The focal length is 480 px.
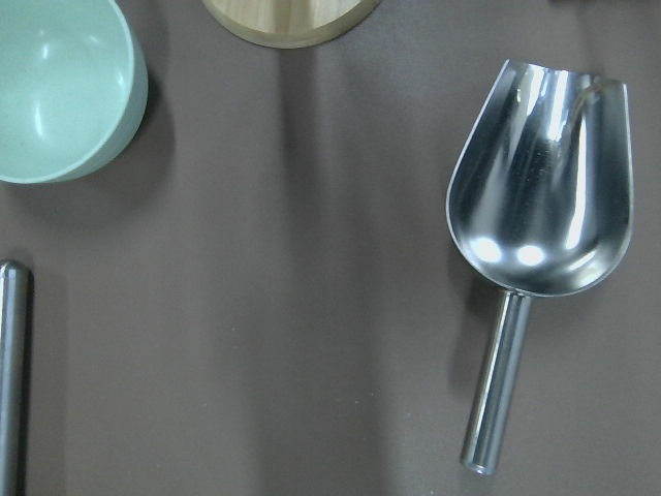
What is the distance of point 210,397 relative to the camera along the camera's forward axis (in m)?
0.322

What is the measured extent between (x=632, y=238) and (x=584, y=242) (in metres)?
0.054

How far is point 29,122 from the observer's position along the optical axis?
33.8 centimetres

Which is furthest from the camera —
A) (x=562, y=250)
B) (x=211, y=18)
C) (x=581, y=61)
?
(x=211, y=18)

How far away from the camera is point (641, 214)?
29.0 cm

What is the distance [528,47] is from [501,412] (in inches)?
8.79

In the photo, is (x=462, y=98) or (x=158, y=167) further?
(x=158, y=167)

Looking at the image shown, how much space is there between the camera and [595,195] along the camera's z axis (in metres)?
0.265

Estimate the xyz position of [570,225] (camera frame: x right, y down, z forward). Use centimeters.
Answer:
(13.3, -1.2, 26.5)

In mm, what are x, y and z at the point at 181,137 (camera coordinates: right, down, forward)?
(-105, -76, 334)

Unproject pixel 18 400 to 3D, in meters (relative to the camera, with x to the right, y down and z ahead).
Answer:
(-0.221, 0.109, 0.336)

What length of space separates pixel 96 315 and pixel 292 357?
14.4 cm

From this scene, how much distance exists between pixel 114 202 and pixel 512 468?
318 millimetres

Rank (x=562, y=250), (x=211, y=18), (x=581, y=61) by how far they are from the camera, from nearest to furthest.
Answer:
1. (x=562, y=250)
2. (x=581, y=61)
3. (x=211, y=18)

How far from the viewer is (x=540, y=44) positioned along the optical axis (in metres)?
0.302

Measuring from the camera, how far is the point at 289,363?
0.316 meters

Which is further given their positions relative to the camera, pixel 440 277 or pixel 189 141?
pixel 189 141

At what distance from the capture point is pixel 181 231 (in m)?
0.331

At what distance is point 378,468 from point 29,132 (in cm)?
33.0

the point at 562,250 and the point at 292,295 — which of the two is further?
the point at 292,295

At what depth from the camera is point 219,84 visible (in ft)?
1.087

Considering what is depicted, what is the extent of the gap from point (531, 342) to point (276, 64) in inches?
9.70

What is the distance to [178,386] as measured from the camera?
326mm
